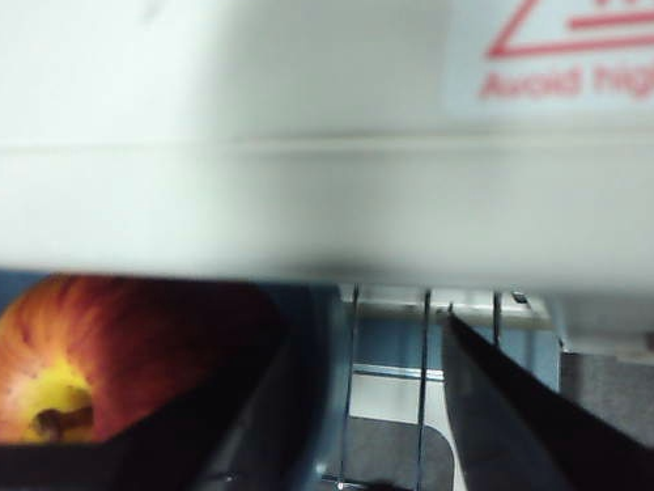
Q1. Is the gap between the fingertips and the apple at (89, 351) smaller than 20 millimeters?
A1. no

